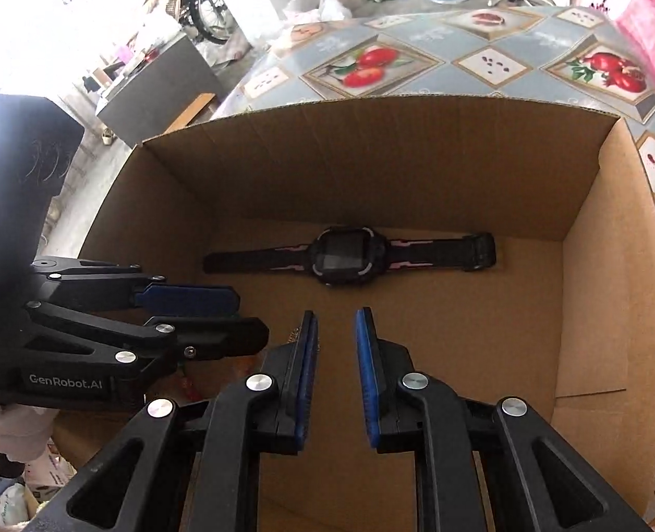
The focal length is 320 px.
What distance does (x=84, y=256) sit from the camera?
175mm

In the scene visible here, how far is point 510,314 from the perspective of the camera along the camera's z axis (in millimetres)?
172

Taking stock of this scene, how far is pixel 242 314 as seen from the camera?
0.24 meters

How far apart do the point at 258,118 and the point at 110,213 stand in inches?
5.13

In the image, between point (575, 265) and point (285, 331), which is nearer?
point (575, 265)

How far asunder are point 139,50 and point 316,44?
54.41 inches

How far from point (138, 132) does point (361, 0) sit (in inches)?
56.34

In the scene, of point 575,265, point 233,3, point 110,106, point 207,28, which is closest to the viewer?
point 575,265

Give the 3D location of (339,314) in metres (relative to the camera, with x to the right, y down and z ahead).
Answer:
(0.008, 0.033, 0.214)

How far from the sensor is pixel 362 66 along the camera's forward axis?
327 mm

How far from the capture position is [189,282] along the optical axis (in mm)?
267

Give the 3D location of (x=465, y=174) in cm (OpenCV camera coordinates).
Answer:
(7.3, -4.7, 15.2)

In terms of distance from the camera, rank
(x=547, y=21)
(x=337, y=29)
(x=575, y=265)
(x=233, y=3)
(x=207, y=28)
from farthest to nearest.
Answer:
1. (x=207, y=28)
2. (x=233, y=3)
3. (x=337, y=29)
4. (x=547, y=21)
5. (x=575, y=265)

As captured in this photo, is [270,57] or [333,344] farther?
[270,57]

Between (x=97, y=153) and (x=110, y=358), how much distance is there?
8.595 feet

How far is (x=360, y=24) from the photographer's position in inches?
15.15

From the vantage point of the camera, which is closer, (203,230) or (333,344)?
(333,344)

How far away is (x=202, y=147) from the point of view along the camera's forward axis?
196mm

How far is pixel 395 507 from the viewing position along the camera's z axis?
0.487ft

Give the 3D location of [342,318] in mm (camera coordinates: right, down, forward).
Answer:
(10, 35, 212)

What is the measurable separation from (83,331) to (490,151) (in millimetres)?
190

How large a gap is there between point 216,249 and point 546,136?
0.26m

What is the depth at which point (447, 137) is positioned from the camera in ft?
0.44
